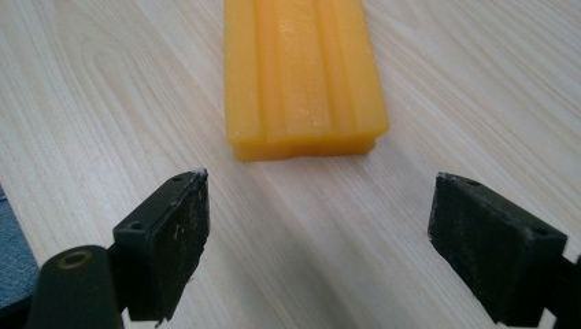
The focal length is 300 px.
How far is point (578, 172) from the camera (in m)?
0.159
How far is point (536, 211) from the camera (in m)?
0.151
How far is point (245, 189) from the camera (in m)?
0.149
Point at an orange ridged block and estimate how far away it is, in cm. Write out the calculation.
Position in the image: (306, 104)
Edge pixels: (225, 80), (378, 80)
Size in pixels = 378 - 225 = 153 px
Physical size ≈ 7.0 cm
Distance = focal length × physical size / size in pixels = 300 × 7.0 / 153 = 13.7 cm
